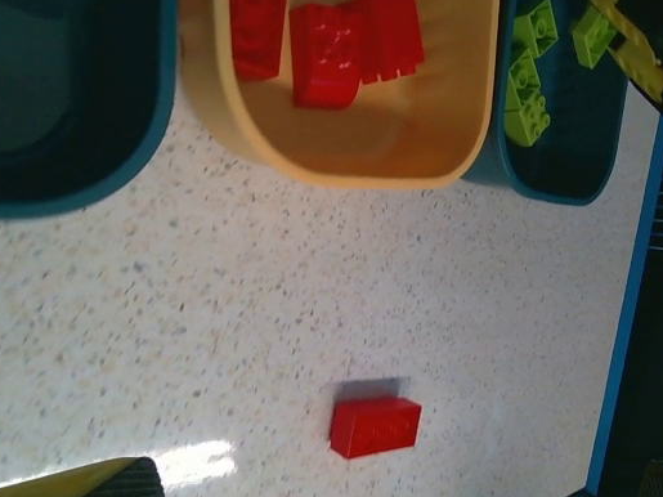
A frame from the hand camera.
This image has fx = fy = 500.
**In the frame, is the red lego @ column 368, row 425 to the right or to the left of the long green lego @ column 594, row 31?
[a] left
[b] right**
a

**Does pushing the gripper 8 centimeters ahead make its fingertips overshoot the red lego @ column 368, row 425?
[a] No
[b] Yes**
a

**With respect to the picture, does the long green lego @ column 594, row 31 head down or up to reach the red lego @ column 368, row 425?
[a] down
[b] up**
a

